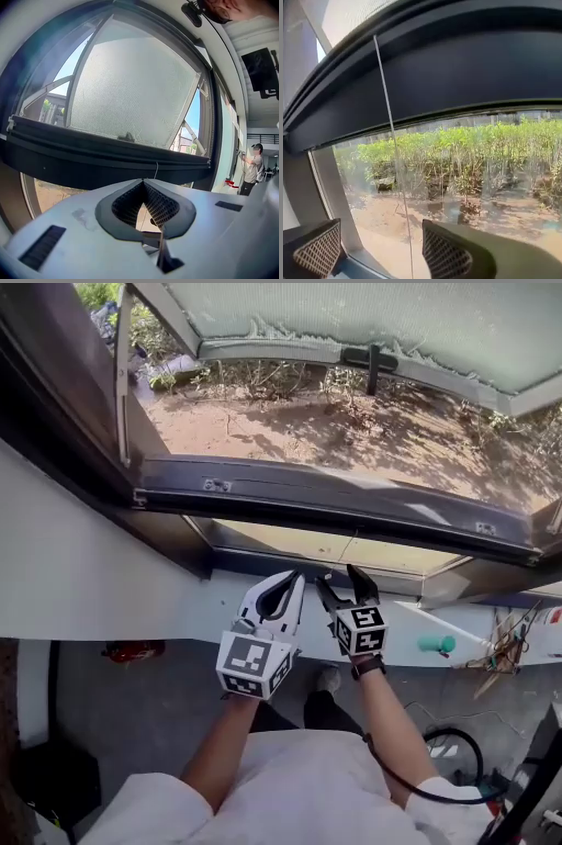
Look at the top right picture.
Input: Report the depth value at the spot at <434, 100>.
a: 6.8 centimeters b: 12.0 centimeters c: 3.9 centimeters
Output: b: 12.0 centimeters
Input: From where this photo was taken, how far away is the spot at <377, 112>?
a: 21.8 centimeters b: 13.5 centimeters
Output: b: 13.5 centimeters
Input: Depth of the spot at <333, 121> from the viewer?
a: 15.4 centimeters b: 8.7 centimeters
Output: a: 15.4 centimeters
